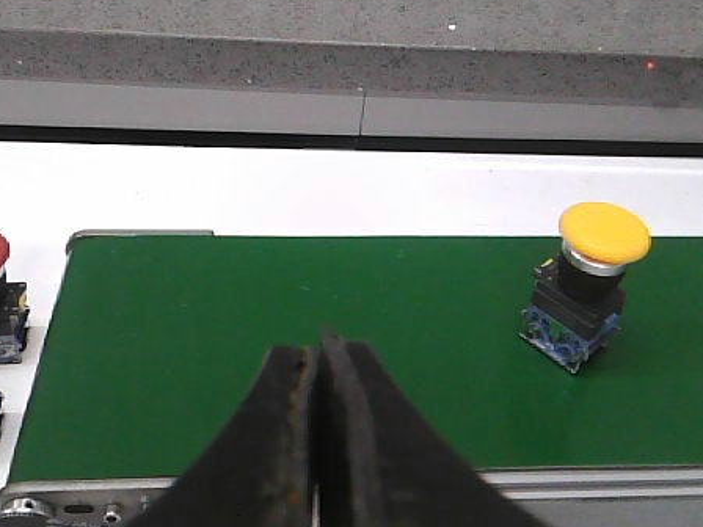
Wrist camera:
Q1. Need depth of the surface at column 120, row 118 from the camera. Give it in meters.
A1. 0.595 m

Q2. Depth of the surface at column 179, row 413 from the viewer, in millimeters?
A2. 341 mm

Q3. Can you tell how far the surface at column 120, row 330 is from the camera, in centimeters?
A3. 37.3 cm

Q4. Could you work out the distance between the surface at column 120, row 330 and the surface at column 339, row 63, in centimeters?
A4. 28.6 cm

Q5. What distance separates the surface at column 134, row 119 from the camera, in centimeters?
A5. 59.7 cm

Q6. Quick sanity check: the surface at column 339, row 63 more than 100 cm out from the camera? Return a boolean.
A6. False

